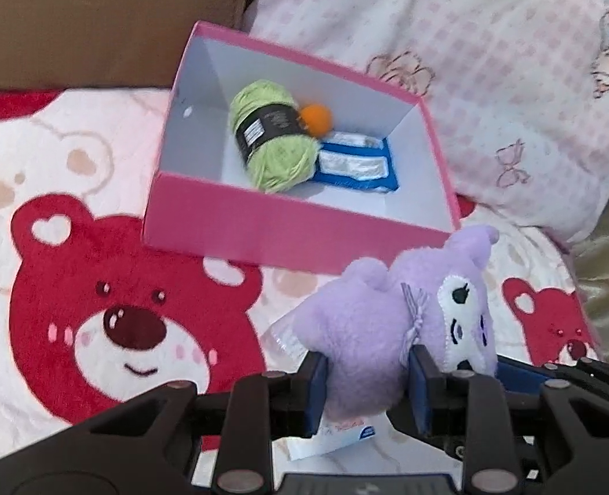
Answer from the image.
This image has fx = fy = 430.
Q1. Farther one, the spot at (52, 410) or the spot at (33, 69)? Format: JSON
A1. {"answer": "spot at (33, 69)"}

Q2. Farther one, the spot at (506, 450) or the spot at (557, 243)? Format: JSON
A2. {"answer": "spot at (557, 243)"}

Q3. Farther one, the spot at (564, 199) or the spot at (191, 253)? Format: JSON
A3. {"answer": "spot at (564, 199)"}

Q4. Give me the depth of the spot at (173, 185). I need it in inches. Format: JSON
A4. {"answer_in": 10.8}

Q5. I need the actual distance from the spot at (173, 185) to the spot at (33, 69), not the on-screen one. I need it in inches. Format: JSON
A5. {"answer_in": 9.3}

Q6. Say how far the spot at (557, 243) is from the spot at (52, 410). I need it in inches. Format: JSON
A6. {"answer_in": 25.4}

